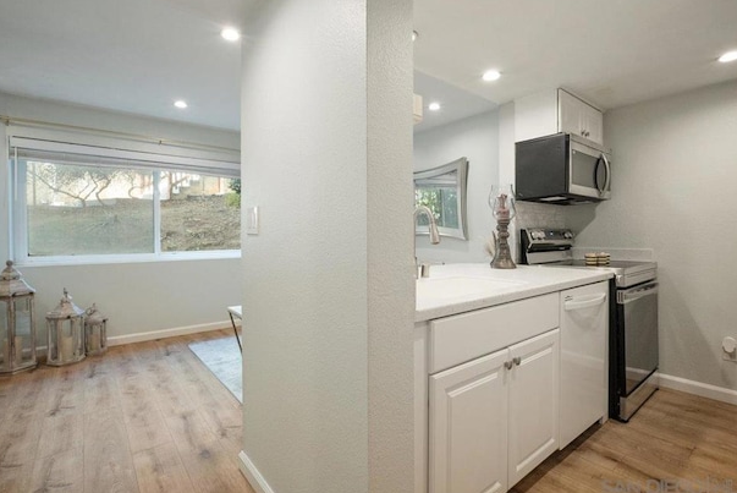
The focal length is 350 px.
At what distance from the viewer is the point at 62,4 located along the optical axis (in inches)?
69.2

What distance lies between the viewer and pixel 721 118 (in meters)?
2.39

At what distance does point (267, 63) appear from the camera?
1.41 meters

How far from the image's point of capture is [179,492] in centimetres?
155

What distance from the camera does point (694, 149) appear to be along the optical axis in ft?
8.20

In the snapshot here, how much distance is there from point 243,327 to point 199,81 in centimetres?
208

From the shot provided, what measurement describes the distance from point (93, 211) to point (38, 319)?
1.11m

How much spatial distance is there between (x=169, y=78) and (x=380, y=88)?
247cm

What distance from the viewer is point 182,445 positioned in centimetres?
189

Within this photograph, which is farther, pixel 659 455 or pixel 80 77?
pixel 80 77

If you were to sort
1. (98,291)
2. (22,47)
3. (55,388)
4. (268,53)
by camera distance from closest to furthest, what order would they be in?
(268,53)
(22,47)
(55,388)
(98,291)

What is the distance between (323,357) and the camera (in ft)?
3.58

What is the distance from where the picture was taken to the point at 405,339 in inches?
39.3

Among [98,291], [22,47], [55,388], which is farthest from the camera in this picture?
[98,291]

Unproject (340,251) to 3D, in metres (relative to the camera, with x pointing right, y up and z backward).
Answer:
(-0.08, -0.01, -1.01)

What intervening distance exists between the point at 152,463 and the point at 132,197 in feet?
9.69

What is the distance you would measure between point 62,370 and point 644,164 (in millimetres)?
4975

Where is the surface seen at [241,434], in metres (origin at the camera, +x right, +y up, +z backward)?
(-0.72, -1.06, -2.00)

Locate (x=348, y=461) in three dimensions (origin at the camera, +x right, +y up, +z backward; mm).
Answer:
(-55, -600, -991)

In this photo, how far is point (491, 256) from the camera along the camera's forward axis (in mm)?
2548

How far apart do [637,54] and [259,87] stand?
6.87ft

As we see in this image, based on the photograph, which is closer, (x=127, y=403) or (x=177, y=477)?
(x=177, y=477)

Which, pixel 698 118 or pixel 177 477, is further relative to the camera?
pixel 698 118
